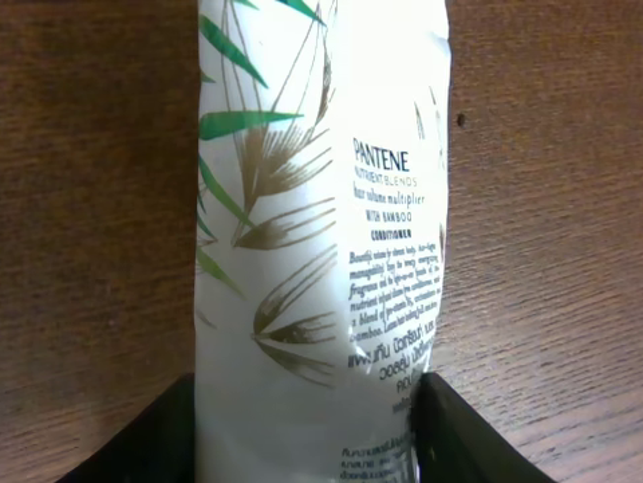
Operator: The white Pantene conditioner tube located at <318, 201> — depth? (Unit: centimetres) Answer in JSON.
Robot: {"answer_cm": 7.0}
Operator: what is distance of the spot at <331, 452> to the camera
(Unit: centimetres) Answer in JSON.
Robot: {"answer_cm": 7.5}
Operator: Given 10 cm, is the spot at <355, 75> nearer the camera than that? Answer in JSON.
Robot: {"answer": true}
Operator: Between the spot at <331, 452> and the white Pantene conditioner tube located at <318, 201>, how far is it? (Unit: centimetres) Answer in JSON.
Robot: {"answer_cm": 4.3}
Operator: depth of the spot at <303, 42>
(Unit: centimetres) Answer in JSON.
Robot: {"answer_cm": 6.8}
